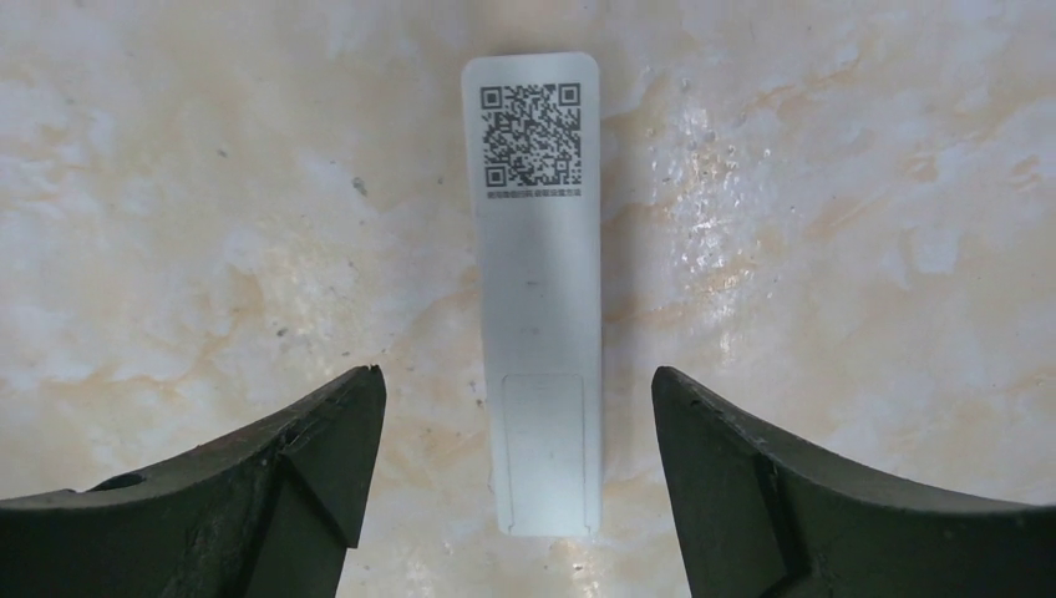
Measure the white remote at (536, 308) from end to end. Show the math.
Physical span ≈ 14.8 cm
Edge pixels: (529, 55), (543, 535)
Span in the image = √((543 − 529)² + (535 − 55)²) = 480 px
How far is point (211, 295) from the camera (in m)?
0.18
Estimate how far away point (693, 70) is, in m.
0.15
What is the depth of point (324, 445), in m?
0.10
